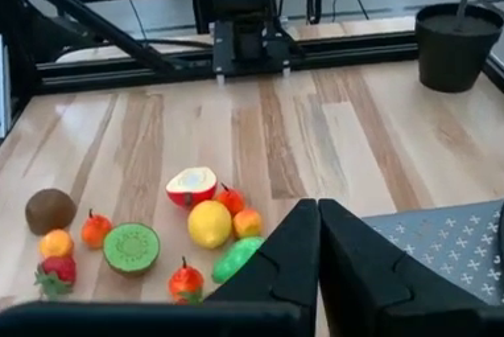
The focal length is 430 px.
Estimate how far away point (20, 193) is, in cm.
51.1
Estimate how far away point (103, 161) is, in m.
0.552
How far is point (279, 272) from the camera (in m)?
0.067
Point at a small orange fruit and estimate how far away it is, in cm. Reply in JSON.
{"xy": [56, 242], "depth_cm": 41.4}
